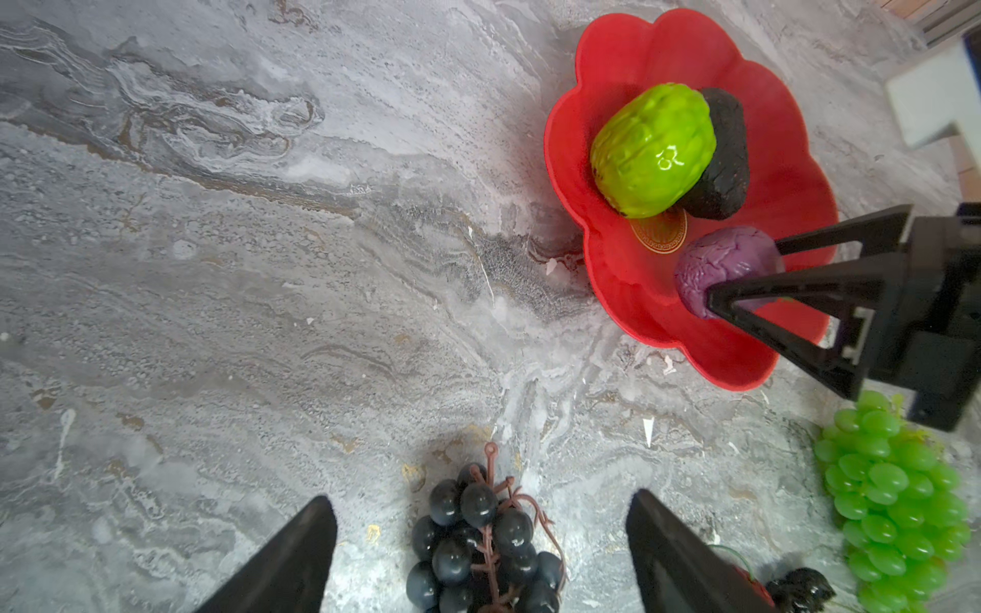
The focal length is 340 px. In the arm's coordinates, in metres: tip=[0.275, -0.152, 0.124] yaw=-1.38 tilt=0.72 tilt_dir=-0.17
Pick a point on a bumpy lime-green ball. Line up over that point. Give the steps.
Bumpy lime-green ball: at (652, 151)
Spot straight below the gripper: (419, 448)
Error right in the picture ≈ 0.127 m
Error up in the picture ≈ 0.164 m
Picture right, in the arm's axes = (cos(yaw), sin(yaw)) = (cos(-1.38), sin(-1.38)) = (0.190, -0.982)
Picture up, in the arm's axes = (-sin(yaw), cos(yaw)) = (0.982, 0.190)
Move = error right × picture right + error up × picture up = 0.127 × (0.190, -0.982) + 0.164 × (0.982, 0.190) = (0.185, -0.094) m
Goal = tip + move = (0.275, -0.152) + (0.185, -0.094) = (0.460, -0.246) m
Distance to move = √(0.185² + (-0.094)²) = 0.208 m
Already lined up (within 0.02 m)? 0.208 ≥ 0.02, so no
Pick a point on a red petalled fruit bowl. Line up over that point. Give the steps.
Red petalled fruit bowl: at (631, 54)
Spot straight below the gripper: (419, 448)
Error right in the picture ≈ 0.137 m
Error up in the picture ≈ 0.251 m
Picture right, in the arm's axes = (cos(yaw), sin(yaw)) = (cos(-1.38), sin(-1.38)) = (0.190, -0.982)
Picture up, in the arm's axes = (-sin(yaw), cos(yaw)) = (0.982, 0.190)
Move = error right × picture right + error up × picture up = 0.137 × (0.190, -0.982) + 0.251 × (0.982, 0.190) = (0.273, -0.087) m
Goal = tip + move = (0.275, -0.152) + (0.273, -0.087) = (0.548, -0.239) m
Distance to move = √(0.273² + (-0.087)²) = 0.287 m
Already lined up (within 0.02 m)? 0.287 ≥ 0.02, so no
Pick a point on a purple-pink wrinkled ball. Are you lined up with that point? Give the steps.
Purple-pink wrinkled ball: at (737, 252)
Spot straight below the gripper: (419, 448)
Error right in the picture ≈ 0.173 m
Error up in the picture ≈ 0.104 m
Picture right, in the arm's axes = (cos(yaw), sin(yaw)) = (cos(-1.38), sin(-1.38)) = (0.190, -0.982)
Picture up, in the arm's axes = (-sin(yaw), cos(yaw)) = (0.982, 0.190)
Move = error right × picture right + error up × picture up = 0.173 × (0.190, -0.982) + 0.104 × (0.982, 0.190) = (0.135, -0.150) m
Goal = tip + move = (0.275, -0.152) + (0.135, -0.150) = (0.410, -0.302) m
Distance to move = √(0.135² + (-0.150)²) = 0.202 m
Lined up (within 0.02 m)? 0.202 ≥ 0.02, so no
